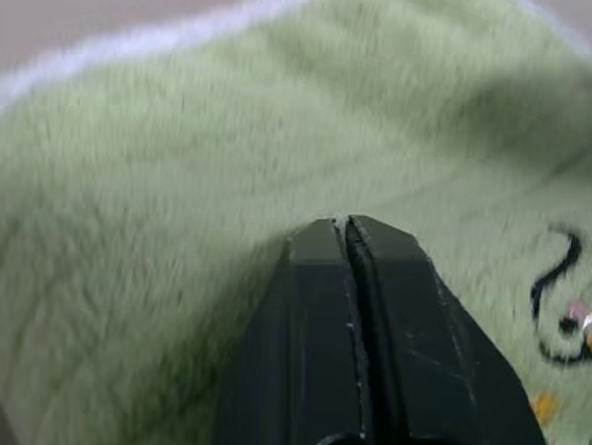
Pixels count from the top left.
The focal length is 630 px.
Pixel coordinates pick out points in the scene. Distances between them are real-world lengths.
the spot at (399, 290) to the spot at (533, 221) straight line	6.0 cm
the spot at (434, 7) to the spot at (572, 101) straight line	4.0 cm
the spot at (372, 378) to the spot at (418, 255) straight line	2.0 cm
camera range to the spot at (418, 255)	8.0 cm
sensor-to-spot at (434, 367) distance	6.5 cm
